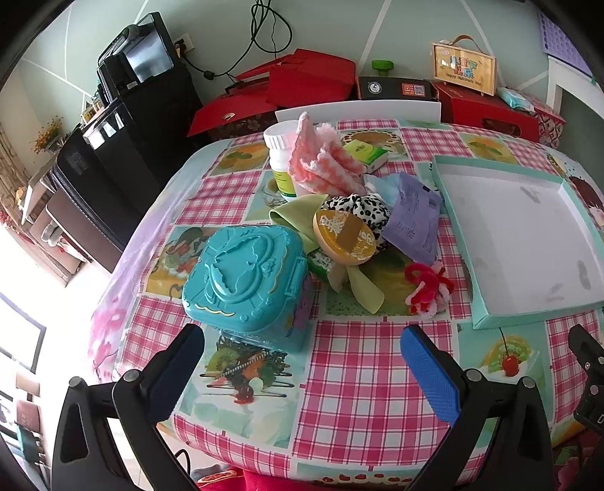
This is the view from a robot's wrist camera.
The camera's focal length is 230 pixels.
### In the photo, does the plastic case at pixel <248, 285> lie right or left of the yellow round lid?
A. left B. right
A

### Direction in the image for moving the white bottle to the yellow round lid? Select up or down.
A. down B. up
A

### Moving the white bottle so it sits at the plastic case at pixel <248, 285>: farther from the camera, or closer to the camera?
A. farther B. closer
B

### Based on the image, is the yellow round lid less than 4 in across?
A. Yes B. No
A

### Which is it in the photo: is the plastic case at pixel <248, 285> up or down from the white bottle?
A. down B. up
A

